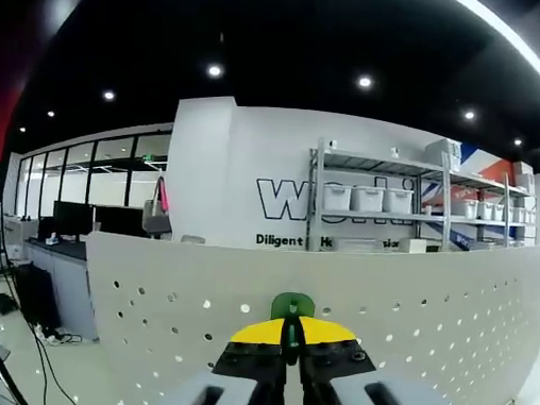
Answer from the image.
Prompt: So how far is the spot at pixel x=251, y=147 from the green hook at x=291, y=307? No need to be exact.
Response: Looks like 264 cm.

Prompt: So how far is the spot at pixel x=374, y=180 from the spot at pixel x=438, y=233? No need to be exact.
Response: Looks like 122 cm.

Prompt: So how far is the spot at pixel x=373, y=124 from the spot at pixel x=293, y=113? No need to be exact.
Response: Looks like 108 cm.

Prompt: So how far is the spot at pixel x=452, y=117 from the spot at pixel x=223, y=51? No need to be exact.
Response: Looks like 347 cm.

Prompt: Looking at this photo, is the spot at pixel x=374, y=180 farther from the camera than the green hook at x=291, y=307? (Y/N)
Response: Y

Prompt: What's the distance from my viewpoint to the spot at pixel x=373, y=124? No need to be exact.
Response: About 267 cm.

